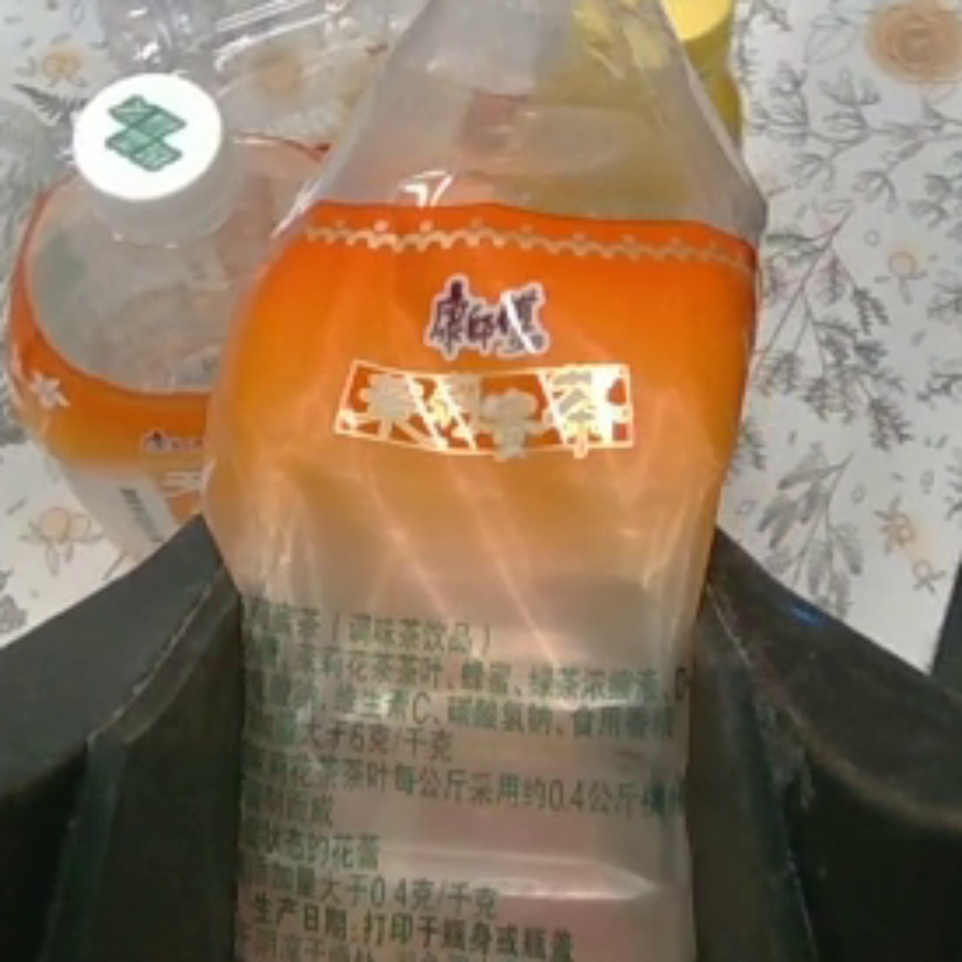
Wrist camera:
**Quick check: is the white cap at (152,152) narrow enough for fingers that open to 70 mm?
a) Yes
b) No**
a)

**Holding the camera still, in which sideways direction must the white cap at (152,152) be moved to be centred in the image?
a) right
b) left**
a)

